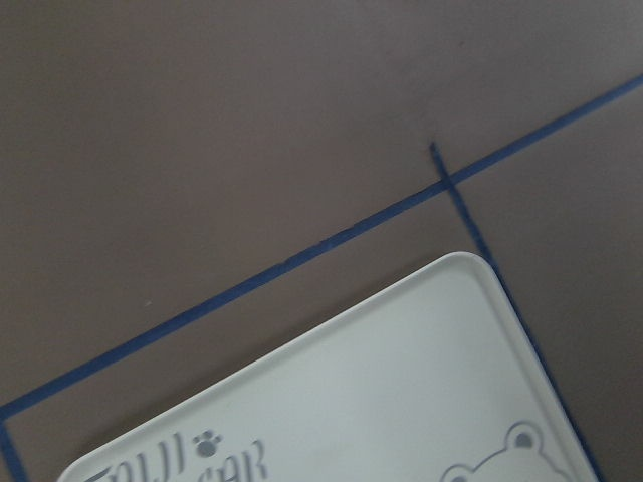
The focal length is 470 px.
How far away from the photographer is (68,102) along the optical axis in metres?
0.384

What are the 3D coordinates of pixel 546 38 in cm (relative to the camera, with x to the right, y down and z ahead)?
(24.2, -22.2, 50.4)

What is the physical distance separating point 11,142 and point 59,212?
68 mm

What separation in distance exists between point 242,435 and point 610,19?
0.587 meters

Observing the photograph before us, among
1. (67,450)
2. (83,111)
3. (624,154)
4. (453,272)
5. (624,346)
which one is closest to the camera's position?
(67,450)

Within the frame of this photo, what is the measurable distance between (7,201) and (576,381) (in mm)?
524

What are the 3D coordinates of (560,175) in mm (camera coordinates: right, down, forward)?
(245, -70, 480)

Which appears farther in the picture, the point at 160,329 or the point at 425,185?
the point at 425,185

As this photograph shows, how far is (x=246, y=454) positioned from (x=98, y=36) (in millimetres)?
369

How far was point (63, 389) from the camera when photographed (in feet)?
1.150

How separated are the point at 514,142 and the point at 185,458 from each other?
420 millimetres

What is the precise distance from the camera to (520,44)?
49.5 centimetres

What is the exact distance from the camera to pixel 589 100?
0.504 metres

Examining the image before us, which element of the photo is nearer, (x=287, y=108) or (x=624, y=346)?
(x=287, y=108)

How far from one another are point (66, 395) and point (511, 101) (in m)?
0.485

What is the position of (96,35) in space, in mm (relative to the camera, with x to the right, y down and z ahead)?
(-192, -178, 398)

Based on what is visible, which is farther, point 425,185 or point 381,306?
point 425,185

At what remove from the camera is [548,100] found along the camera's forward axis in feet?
1.613

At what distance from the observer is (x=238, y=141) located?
41.1cm

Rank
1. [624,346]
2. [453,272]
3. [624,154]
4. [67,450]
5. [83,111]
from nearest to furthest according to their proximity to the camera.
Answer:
[67,450], [83,111], [453,272], [624,346], [624,154]

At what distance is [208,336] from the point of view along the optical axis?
0.379m

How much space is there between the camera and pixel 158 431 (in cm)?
35.7

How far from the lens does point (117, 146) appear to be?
15.24 inches
